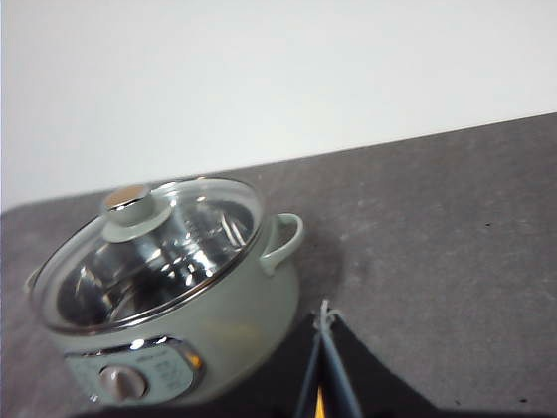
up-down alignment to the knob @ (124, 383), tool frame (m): down: 0.175
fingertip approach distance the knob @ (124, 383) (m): 0.197
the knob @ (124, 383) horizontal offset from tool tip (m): left: 0.166
